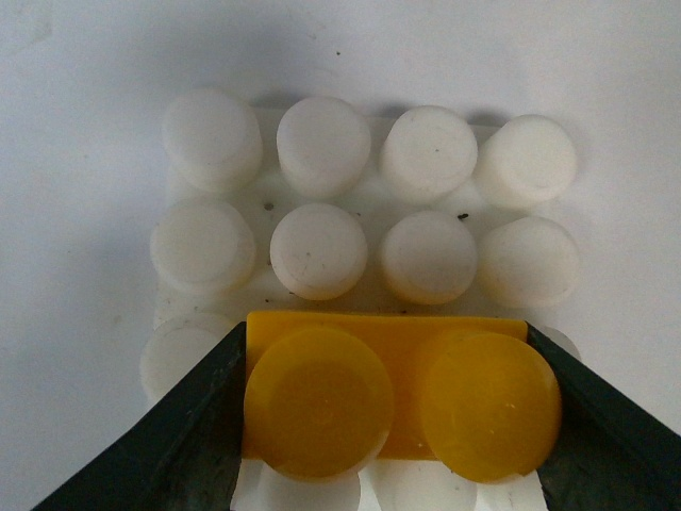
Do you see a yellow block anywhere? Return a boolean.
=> true
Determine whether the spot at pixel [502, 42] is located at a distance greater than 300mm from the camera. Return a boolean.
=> false
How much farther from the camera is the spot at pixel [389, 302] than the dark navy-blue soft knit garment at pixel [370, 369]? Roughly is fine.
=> I don't see the dark navy-blue soft knit garment anywhere in the frame.
